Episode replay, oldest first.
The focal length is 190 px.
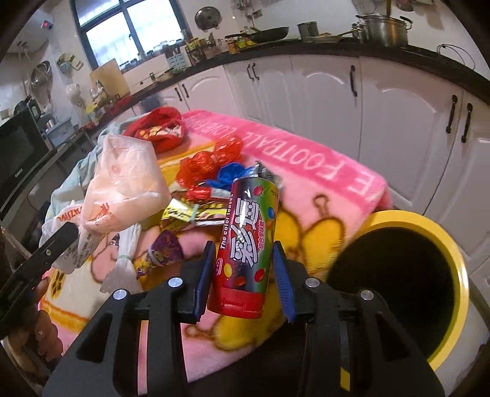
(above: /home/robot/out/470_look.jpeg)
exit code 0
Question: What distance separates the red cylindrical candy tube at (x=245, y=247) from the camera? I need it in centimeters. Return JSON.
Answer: {"answer_cm": 9.4}

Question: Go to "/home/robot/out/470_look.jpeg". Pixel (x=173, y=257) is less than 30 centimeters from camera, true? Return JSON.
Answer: {"answer": true}

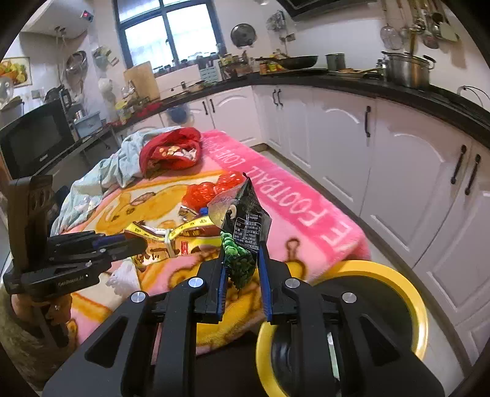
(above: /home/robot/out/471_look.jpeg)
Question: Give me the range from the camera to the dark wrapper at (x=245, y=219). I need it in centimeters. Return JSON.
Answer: {"answer_cm": 13.1}

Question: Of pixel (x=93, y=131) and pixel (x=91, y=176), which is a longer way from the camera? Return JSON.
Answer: {"answer": "pixel (x=93, y=131)"}

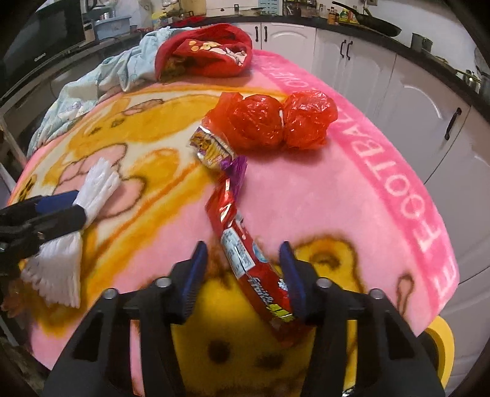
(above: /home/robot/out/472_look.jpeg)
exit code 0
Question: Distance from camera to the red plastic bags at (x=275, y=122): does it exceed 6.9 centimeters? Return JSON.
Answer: {"answer": true}

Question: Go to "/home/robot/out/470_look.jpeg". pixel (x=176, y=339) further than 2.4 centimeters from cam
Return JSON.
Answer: {"answer": true}

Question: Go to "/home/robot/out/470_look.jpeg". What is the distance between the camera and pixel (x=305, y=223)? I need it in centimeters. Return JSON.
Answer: {"answer_cm": 21.3}

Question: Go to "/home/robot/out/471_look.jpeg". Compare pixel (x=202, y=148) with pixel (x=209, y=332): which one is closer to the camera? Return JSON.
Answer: {"answer": "pixel (x=209, y=332)"}

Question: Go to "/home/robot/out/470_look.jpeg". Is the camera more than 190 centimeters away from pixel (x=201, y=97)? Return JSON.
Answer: {"answer": false}

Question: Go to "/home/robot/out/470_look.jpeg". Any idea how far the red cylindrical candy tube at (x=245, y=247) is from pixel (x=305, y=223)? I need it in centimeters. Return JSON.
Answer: {"answer_cm": 13.9}

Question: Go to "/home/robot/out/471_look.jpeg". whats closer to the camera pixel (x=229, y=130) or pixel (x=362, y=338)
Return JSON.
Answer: {"answer": "pixel (x=362, y=338)"}

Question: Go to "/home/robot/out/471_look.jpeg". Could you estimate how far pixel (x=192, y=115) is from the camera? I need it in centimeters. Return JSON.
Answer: {"answer_cm": 141.0}

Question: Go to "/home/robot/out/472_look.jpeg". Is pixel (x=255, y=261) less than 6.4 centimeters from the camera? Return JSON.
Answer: {"answer": false}

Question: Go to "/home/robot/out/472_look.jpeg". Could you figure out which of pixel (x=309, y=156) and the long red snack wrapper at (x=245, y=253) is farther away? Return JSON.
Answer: {"answer": "pixel (x=309, y=156)"}

